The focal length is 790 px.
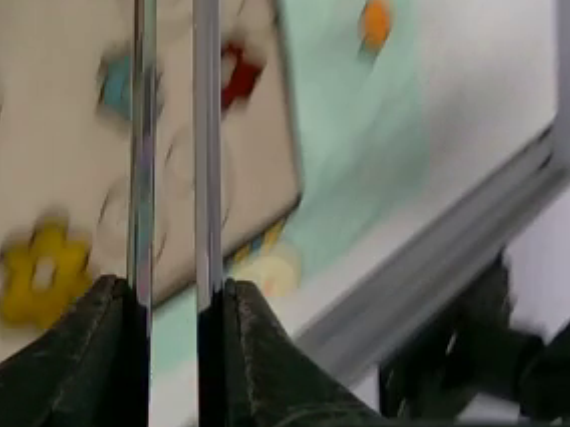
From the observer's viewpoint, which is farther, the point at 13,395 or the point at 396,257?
the point at 396,257

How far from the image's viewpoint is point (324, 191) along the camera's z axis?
1.525ft

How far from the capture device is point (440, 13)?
54.7 cm

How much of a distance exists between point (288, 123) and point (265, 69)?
0.107 ft

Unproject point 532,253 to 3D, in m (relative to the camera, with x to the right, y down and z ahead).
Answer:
(0.223, 0.036, 0.739)

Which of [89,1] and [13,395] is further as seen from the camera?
[89,1]

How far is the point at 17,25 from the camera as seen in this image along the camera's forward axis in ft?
0.90

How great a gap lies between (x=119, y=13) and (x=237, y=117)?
0.08m

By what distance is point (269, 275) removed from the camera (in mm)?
436

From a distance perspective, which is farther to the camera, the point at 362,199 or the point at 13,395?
the point at 362,199

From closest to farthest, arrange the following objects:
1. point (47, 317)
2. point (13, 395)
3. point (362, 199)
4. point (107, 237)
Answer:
point (13, 395) < point (47, 317) < point (107, 237) < point (362, 199)

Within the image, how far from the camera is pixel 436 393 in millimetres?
605

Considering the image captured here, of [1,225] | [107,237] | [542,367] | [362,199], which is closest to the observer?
[1,225]

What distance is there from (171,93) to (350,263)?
0.709 feet

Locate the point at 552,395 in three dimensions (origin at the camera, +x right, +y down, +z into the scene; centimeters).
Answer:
(17.6, 12.1, 54.1)

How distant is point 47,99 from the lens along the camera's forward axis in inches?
11.46

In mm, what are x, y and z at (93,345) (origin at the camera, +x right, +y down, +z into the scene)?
(-25, 18, 103)

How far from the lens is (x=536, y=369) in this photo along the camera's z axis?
54.8 cm

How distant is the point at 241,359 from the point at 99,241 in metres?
0.23

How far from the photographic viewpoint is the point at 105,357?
0.336 ft

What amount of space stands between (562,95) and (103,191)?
596 millimetres

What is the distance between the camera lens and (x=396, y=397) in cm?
56.8

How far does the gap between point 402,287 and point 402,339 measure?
36 mm
